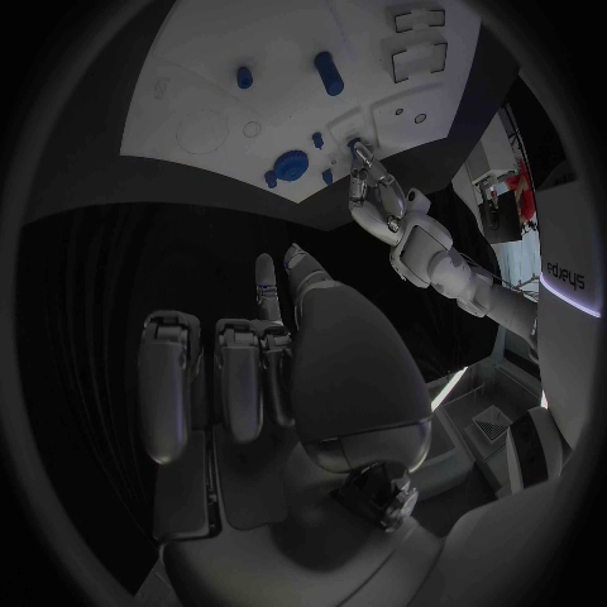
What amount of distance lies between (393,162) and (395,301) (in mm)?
864

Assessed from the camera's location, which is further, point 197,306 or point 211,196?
point 197,306

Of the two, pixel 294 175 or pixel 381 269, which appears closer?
pixel 294 175

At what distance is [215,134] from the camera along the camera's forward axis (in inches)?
6.04

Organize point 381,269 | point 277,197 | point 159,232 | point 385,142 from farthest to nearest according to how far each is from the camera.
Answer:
point 381,269 → point 159,232 → point 277,197 → point 385,142

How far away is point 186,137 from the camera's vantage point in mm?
136

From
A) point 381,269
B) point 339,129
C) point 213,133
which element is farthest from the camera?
point 381,269

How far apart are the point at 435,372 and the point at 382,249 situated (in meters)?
0.872

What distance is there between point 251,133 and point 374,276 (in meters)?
1.020

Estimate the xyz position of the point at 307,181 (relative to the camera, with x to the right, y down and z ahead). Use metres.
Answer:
(0.019, -0.215, 0.338)

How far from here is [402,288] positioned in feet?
3.279

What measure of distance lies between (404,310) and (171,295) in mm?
1335

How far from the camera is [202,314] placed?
0.707 meters

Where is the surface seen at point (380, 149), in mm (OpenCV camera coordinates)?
(156, -238, 257)

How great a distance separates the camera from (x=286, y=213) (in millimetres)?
502

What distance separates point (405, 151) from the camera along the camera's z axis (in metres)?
0.266

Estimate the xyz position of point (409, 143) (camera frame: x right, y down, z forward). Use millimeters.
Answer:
(218, -255, 239)

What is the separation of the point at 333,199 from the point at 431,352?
1.151 meters

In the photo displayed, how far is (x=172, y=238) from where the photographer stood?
2.143ft

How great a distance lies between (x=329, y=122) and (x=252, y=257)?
2.422 ft

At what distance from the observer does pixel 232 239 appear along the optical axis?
2.656 ft

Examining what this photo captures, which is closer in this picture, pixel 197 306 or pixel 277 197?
pixel 277 197

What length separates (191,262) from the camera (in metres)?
0.699
